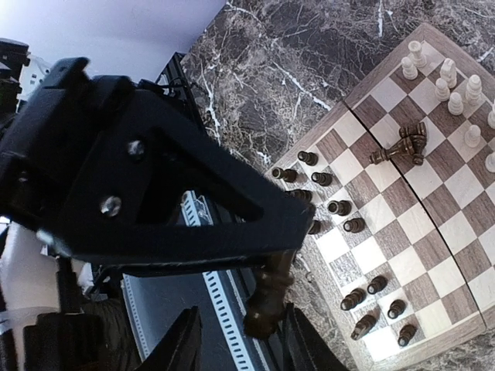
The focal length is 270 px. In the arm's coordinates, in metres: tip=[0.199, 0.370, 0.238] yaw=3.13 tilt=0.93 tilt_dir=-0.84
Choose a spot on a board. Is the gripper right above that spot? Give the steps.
Board: pixel (427, 239)
Going straight down, the gripper lands at: (241, 320)
Offset right in the image ≈ 0.056 m
Offset up in the image ≈ 0.022 m
Image right, in the arm's axes = (cos(yaw), sin(yaw)) = (cos(3.13), sin(3.13)) = (-1.000, 0.012)
Image up, in the arm's axes = (-sin(yaw), cos(yaw)) = (-0.012, -1.000)
Move = offset right · image right + offset up · image up = 0.056 · (-1.000, 0.012) + 0.022 · (-0.012, -1.000) = (-0.056, -0.021) m
Goal = tip + move = (0.199, 0.370) + (-0.056, -0.021) = (0.143, 0.349) m
Length of the move = √((-0.056)² + (-0.021)²) = 0.060 m
Lined up (within 0.02 m)? 0.060 ≥ 0.02, so no
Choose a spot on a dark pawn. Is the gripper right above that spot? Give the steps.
Dark pawn: pixel (308, 158)
Going straight down, the gripper lands at: (241, 320)
Offset right in the image ≈ -0.062 m (as if seen from straight overhead; perspective puts the point's pixel right of the landing spot)
Offset up in the image ≈ 0.117 m
Image right, in the arm's axes = (cos(yaw), sin(yaw)) = (cos(3.13), sin(3.13)) = (-1.000, 0.012)
Image up, in the arm's axes = (-sin(yaw), cos(yaw)) = (-0.012, -1.000)
Move = offset right · image right + offset up · image up = -0.062 · (-1.000, 0.012) + 0.117 · (-0.012, -1.000) = (0.061, -0.118) m
Goal = tip + move = (0.199, 0.370) + (0.061, -0.118) = (0.260, 0.252) m
Length of the move = √(0.061² + (-0.118)²) = 0.133 m
Lined up (within 0.02 m)? 0.133 ≥ 0.02, so no
